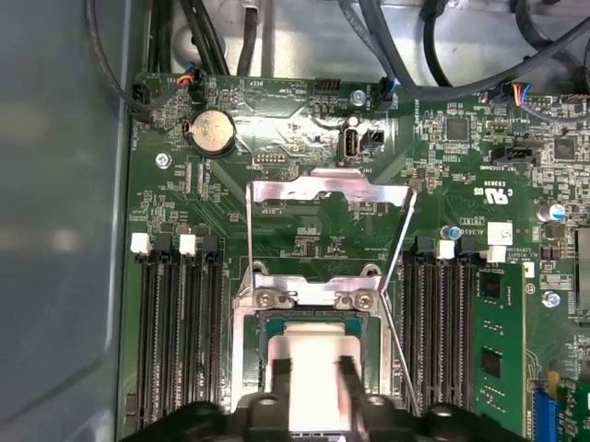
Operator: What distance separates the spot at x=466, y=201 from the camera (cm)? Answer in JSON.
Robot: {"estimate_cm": 18.4}
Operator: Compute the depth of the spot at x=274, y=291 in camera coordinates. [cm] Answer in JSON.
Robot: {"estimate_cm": 16.9}
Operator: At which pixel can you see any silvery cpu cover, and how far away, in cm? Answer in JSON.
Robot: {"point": [334, 181], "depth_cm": 12.7}
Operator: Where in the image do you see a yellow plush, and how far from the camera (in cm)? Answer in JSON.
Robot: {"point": null, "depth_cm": null}
